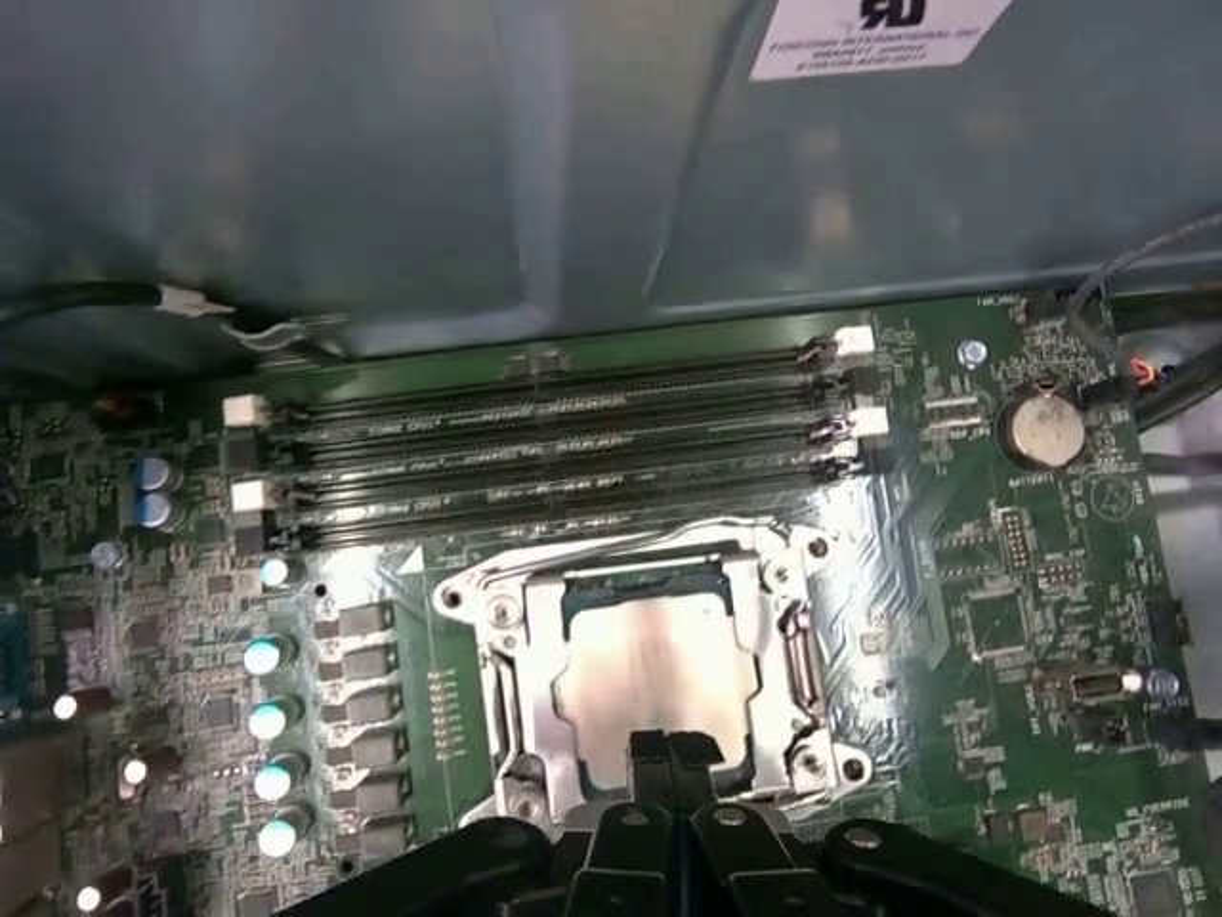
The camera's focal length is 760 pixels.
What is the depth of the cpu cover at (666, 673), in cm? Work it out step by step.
Actual span ~ 8.2 cm
Endpoints: (484, 698), (815, 653)
Apparent span = sqrt((815 - 484)**2 + (698 - 653)**2) = 334 px
Distance = focal length * actual span / apparent span = 760 * 8.2 / 334 = 18.7 cm
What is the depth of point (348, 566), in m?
0.188
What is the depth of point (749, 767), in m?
0.183
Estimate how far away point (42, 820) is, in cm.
16.6
